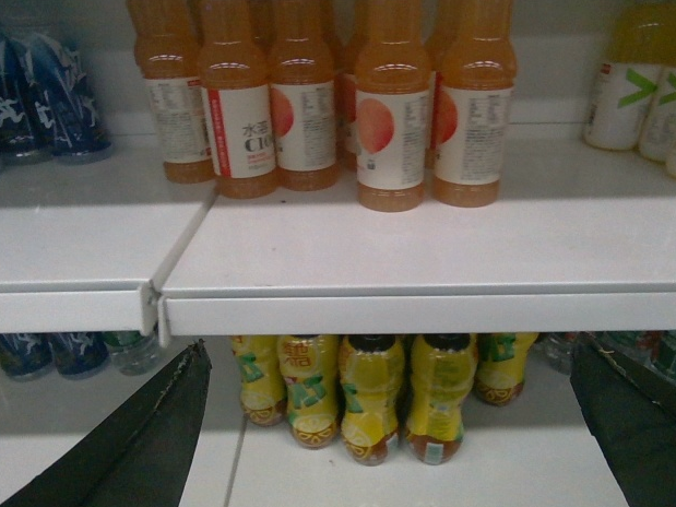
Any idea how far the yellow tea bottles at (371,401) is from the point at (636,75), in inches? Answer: roughly 18.2 in
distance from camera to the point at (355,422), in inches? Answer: roughly 18.4 in
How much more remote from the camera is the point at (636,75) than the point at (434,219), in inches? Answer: roughly 3.6 in
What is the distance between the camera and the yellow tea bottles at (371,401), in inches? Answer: roughly 17.3 in
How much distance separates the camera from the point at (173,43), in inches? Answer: roughly 16.6 in
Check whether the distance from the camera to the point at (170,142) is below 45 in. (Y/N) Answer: Y
